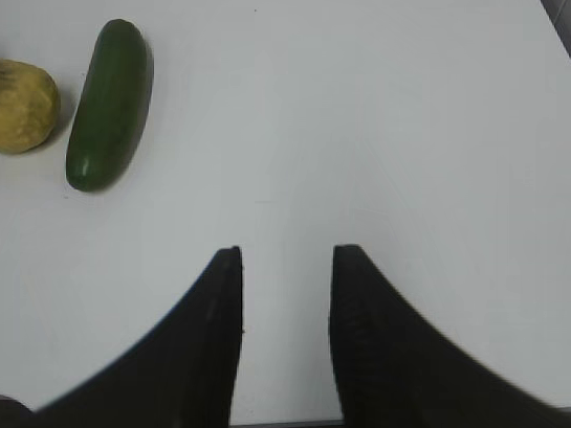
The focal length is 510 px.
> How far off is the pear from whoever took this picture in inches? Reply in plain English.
Somewhere near 15 in.
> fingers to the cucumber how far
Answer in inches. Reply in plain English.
13 in from the fingertips.
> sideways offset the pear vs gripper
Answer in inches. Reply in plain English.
8 in left, roughly.
